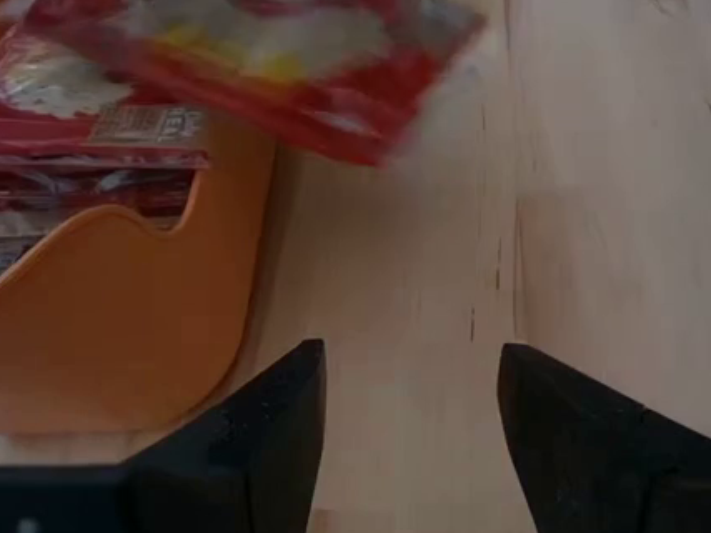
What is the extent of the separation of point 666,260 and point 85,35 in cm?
24.4

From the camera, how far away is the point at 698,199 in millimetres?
217

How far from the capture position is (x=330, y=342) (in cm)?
22.8

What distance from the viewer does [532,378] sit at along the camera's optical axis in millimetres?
86

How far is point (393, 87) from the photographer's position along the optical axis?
20.2 cm

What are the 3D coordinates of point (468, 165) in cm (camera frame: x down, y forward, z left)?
(-4.9, 26.0, -5.5)

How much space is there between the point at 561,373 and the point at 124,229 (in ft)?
0.393

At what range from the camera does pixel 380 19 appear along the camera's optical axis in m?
0.215

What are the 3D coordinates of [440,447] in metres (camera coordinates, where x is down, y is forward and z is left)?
(0.065, 0.191, -0.031)

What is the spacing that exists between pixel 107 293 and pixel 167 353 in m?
0.042

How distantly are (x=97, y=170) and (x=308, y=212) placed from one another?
0.102 meters

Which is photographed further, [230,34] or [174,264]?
[230,34]

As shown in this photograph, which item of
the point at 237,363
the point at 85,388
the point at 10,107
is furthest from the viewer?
the point at 237,363

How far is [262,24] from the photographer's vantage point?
0.214 metres

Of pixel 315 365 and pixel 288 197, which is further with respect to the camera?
pixel 288 197

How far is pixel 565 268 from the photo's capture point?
21.7 cm

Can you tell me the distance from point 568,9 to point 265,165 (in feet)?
0.634

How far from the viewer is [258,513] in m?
0.061

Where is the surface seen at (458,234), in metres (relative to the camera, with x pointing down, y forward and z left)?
(-0.014, 0.240, -0.046)

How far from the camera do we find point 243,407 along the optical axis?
7.5 cm

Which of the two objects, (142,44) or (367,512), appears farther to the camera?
(142,44)

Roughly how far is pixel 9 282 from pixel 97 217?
26 millimetres

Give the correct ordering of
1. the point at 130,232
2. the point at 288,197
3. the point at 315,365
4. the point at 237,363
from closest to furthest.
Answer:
the point at 315,365 < the point at 130,232 < the point at 237,363 < the point at 288,197
